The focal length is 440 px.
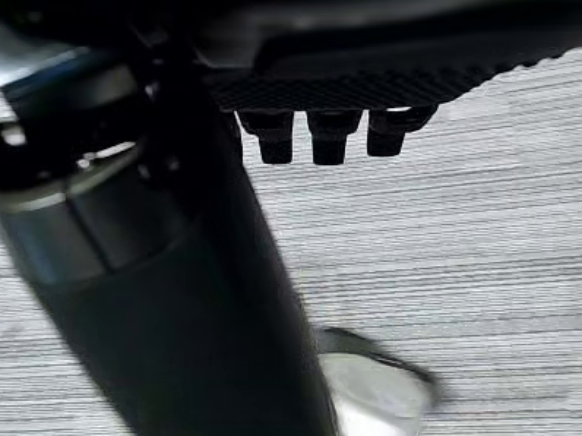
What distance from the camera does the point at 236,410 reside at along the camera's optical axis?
0.236 ft

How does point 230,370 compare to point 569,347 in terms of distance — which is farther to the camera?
point 569,347

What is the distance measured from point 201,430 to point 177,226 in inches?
1.48

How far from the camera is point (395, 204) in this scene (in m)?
0.685

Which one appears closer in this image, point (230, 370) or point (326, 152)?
point (230, 370)

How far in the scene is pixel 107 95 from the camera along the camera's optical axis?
0.183 ft

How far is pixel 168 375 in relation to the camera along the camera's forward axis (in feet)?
0.209

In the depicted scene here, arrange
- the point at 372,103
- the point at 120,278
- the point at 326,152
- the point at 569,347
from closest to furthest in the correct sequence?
1. the point at 120,278
2. the point at 372,103
3. the point at 326,152
4. the point at 569,347

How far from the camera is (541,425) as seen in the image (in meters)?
0.548

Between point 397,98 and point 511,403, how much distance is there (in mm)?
617

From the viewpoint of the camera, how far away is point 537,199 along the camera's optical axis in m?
0.648

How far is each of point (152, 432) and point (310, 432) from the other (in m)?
0.031

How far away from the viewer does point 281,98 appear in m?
0.073

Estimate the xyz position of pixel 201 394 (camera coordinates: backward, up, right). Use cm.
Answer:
(-6.8, -2.8, -1.4)

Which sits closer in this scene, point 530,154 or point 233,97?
point 233,97

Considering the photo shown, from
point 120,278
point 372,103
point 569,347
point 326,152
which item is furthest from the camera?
point 569,347

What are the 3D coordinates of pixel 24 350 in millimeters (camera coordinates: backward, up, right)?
(-707, -214, -430)

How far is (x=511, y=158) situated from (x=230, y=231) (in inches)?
28.06

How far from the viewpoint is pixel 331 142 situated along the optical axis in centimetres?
13.9

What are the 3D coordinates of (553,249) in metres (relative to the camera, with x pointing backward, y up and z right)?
(-0.620, -0.046, 0.375)

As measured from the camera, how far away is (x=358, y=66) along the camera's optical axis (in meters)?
0.062

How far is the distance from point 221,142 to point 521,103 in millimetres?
767

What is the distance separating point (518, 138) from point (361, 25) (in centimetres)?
72.9
